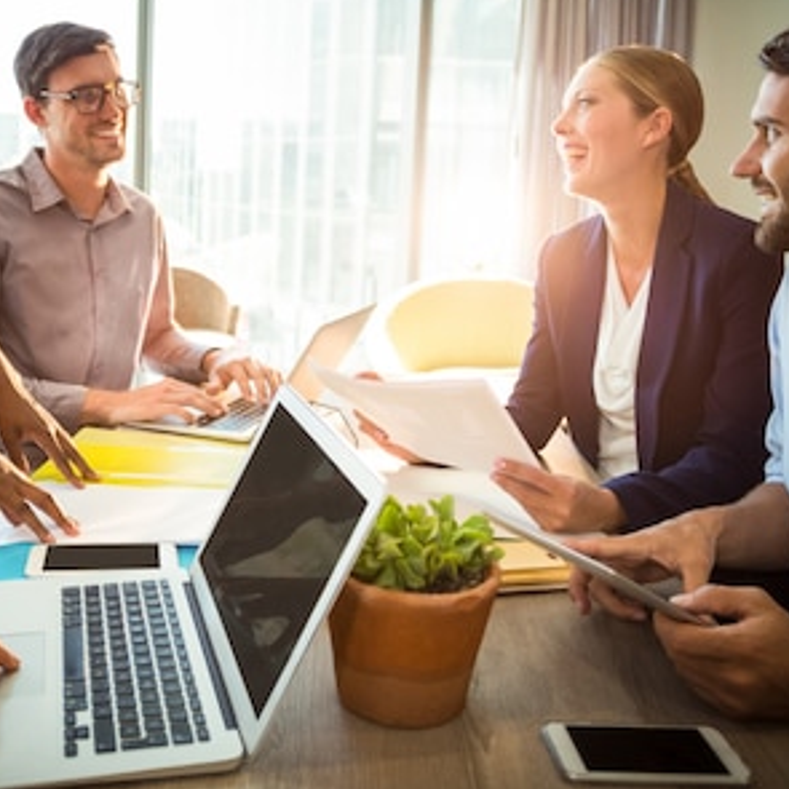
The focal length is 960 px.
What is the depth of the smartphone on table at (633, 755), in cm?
84.3
